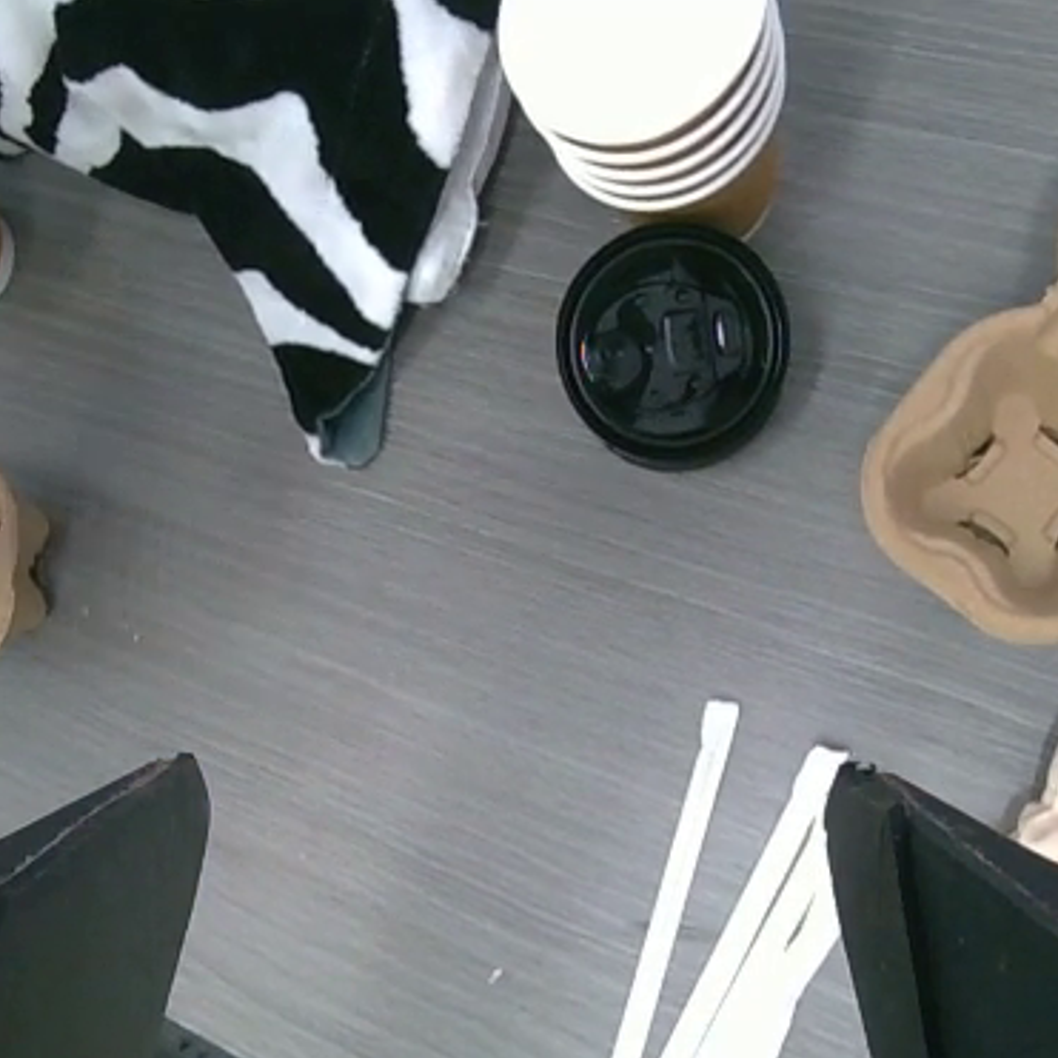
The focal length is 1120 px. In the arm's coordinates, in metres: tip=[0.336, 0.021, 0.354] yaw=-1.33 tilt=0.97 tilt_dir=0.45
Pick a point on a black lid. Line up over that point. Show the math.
Black lid: at (677, 312)
Where the gripper would land: (767, 744)
Gap right in the image ≈ -0.028 m
Gap up in the image ≈ 0.171 m
Image right, in the arm's axes = (cos(yaw), sin(yaw)) = (cos(-1.33), sin(-1.33)) = (0.238, -0.971)
Image up, in the arm's axes = (-sin(yaw), cos(yaw)) = (0.971, 0.238)
Move = gap right × image right + gap up × image up = -0.028 × (0.238, -0.971) + 0.171 × (0.971, 0.238) = (0.159, 0.068) m
New position = tip + move = (0.336, 0.021) + (0.159, 0.068) = (0.495, 0.089) m
Distance to move = √(0.159² + 0.068²) = 0.173 m
Lined up before moving (within 0.02 m)? 0.173 ≥ 0.02, so no
